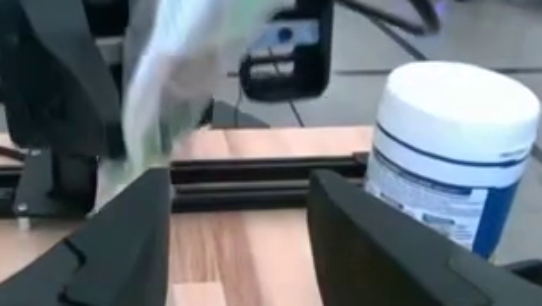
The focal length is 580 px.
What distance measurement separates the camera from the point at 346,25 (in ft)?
13.200

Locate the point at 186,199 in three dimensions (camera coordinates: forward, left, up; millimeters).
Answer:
(625, 91, -49)

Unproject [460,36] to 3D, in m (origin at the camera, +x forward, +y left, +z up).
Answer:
(3.927, -1.215, 0.764)

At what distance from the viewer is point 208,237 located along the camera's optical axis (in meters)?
0.599

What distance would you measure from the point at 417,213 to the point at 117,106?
0.335m

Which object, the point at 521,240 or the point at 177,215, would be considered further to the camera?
the point at 521,240

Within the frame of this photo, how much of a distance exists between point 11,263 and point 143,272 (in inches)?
20.30

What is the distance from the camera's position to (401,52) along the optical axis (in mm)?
3630

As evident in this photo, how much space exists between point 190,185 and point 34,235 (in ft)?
0.578

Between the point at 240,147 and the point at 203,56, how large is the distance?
2.110ft

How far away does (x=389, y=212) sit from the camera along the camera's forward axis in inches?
3.56

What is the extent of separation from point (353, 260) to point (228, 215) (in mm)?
550

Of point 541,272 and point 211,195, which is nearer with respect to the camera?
point 541,272

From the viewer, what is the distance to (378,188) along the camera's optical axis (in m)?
0.464

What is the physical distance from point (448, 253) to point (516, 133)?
0.366 meters

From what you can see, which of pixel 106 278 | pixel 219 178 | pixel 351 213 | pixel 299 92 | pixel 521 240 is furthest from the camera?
pixel 521 240

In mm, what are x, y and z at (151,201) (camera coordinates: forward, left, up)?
(88, 18, -7)

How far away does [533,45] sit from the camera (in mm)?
3896

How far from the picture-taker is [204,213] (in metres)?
0.630

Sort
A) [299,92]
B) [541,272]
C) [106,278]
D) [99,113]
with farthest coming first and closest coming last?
[541,272]
[299,92]
[99,113]
[106,278]

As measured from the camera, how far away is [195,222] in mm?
616

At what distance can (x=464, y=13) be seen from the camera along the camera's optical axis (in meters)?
4.357

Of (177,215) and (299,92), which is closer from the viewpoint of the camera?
(299,92)
